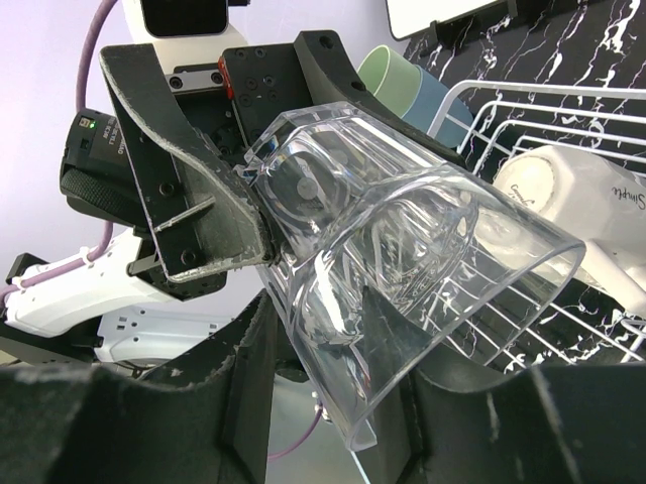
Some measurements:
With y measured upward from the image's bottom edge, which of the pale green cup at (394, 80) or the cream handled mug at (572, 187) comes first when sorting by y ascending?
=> the cream handled mug
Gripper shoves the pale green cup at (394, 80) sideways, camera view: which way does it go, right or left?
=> right
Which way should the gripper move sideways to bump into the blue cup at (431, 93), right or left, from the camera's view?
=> right
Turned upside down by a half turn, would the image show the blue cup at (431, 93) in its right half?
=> no
